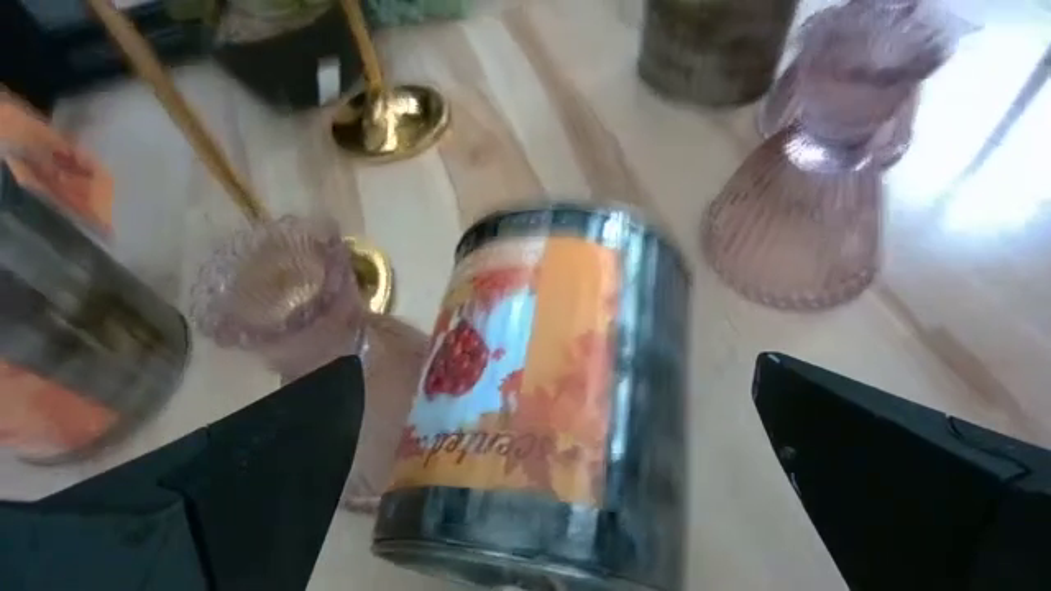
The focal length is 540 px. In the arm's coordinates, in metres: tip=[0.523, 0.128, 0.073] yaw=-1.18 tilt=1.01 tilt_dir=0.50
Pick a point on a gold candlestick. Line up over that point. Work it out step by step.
Gold candlestick: pixel (391, 122)
Going straight down, the gripper lands at: (579, 403)
Offset right in the image: about -0.091 m
Offset up in the image: about 0.188 m
Image right, in the arm's axes = (cos(yaw), sin(yaw)) = (cos(-1.18), sin(-1.18)) = (0.381, -0.925)
Image up, in the arm's axes = (-sin(yaw), cos(yaw)) = (0.925, 0.381)
Move = offset right * image right + offset up * image up = -0.091 * (0.381, -0.925) + 0.188 * (0.925, 0.381) = (0.139, 0.156) m
New position = tip + move = (0.523, 0.128) + (0.139, 0.156) = (0.662, 0.284) m
Length of the move = sqrt(0.139^2 + 0.156^2) = 0.209 m
Already lined up (within 0.02 m)? 0.209 >= 0.02, so no
